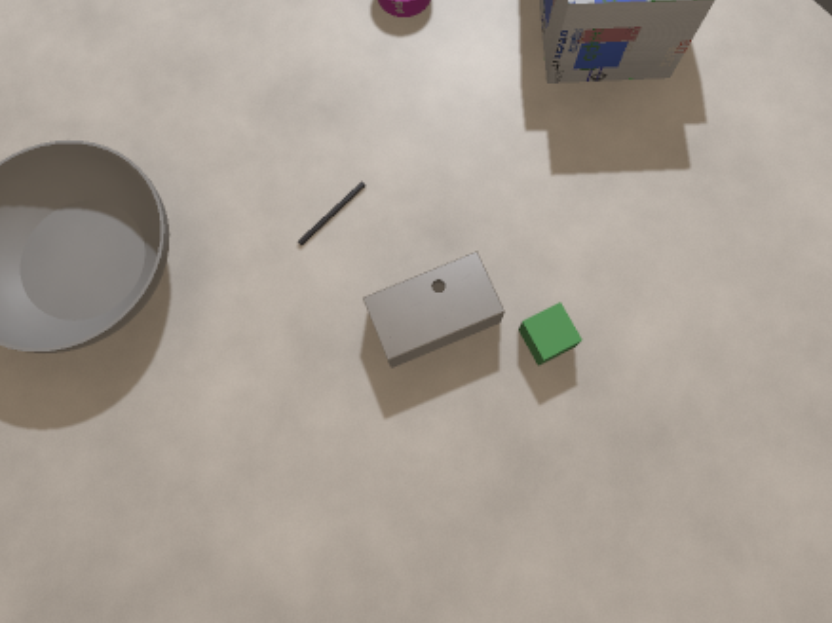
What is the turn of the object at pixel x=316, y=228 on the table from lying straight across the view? Approximately 45°
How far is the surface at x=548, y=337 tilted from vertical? Approximately 90°
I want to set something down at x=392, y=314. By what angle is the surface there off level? Approximately 0°
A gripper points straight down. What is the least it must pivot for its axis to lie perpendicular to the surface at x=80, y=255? Approximately 0°
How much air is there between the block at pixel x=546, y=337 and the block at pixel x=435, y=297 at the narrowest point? Approximately 0.4 inches
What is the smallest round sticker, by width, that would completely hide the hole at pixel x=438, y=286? Approximately 0.3 inches
